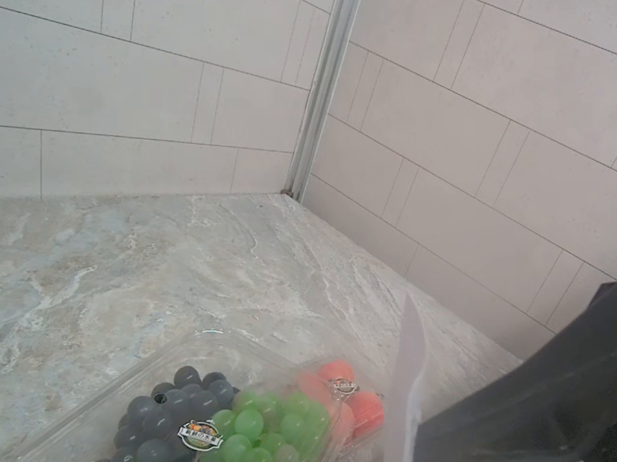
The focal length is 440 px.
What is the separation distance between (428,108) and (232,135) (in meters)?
0.34

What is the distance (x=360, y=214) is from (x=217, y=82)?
1.080 feet

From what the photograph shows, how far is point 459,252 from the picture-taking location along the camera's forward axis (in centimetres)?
75.2

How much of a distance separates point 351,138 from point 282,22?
0.709 ft

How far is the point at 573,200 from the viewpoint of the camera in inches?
24.16

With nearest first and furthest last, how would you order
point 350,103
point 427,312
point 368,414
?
point 368,414
point 427,312
point 350,103

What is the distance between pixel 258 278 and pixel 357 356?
171mm

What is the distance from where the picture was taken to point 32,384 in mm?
370

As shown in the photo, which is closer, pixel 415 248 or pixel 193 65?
pixel 193 65

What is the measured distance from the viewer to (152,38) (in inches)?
26.42

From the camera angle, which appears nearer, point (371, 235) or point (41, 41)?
point (41, 41)

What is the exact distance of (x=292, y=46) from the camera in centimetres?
82.4

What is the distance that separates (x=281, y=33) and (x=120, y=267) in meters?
0.47

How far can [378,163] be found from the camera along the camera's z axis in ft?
2.78

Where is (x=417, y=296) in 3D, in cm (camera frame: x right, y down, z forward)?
(18.1, 10.2, 69.5)

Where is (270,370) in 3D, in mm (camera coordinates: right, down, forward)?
(-36, 134, 446)

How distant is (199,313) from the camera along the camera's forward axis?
1.631ft

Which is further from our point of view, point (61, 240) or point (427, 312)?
point (427, 312)

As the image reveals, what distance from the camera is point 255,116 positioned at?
0.84 meters

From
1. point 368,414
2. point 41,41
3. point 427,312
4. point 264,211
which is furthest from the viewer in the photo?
point 264,211

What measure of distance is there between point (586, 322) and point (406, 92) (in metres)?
0.73

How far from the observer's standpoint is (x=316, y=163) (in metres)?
0.95

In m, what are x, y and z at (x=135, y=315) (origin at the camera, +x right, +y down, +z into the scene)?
(-0.165, 0.081, 0.467)
